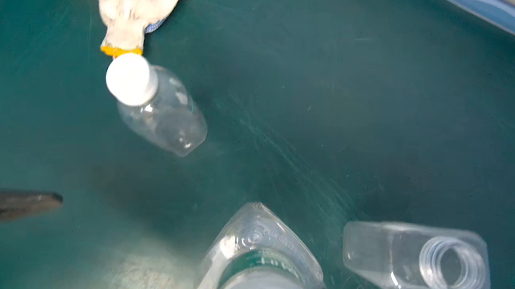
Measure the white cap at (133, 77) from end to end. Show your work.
Real size ≈ 4.1 cm
Endpoints: (114, 96), (148, 63)
Size in pixels = √((148 - 114)² + (96 - 63)²) = 47 px
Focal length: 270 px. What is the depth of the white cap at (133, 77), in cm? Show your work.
Depth = focal length × real size / size in pixels = 270 × 4.1 / 47 = 23.6 cm
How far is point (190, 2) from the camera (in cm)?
44.0
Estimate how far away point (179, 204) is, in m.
0.372
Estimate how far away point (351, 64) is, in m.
0.412
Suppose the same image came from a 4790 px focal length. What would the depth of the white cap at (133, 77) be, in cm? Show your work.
Depth = focal length × real size / size in pixels = 4790 × 4.1 / 47 = 417.9 cm
